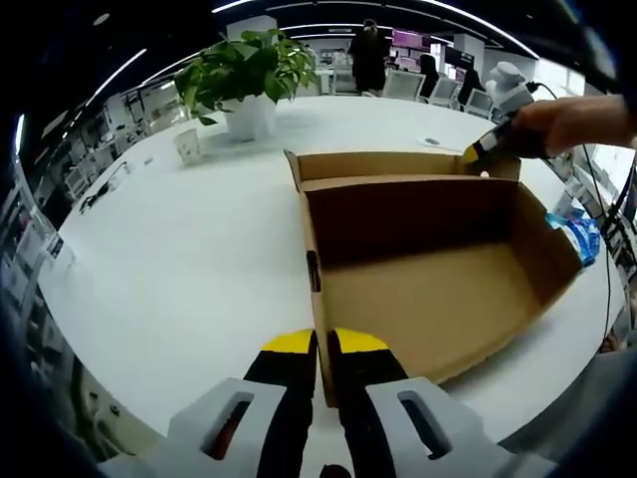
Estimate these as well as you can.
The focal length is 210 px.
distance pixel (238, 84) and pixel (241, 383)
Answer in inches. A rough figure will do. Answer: 19 inches
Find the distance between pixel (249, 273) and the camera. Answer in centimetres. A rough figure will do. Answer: 22 centimetres
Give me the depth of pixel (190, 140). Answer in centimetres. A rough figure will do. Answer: 40 centimetres
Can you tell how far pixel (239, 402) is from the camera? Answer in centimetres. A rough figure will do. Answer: 5 centimetres
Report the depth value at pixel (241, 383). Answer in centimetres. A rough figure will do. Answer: 6 centimetres
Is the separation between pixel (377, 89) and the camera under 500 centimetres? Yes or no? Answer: Yes
